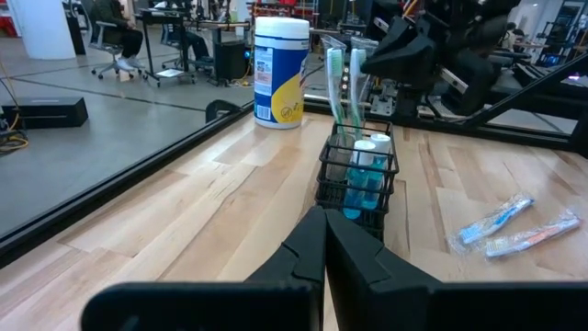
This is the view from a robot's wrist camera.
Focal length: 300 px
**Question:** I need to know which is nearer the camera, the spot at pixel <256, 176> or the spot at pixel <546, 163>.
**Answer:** the spot at pixel <256, 176>

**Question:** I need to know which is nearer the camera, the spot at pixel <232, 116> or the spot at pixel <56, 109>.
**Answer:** the spot at pixel <232, 116>

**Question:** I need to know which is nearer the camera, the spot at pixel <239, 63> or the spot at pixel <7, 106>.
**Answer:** the spot at pixel <7, 106>

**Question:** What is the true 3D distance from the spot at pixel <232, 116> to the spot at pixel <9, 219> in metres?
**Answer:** approx. 1.72 metres

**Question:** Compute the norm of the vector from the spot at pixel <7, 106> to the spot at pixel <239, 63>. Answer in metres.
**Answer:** approx. 2.33 metres

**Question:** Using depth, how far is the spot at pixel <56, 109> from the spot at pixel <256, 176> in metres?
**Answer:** approx. 3.02 metres

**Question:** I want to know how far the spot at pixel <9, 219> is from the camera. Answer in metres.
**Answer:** approx. 1.59 metres

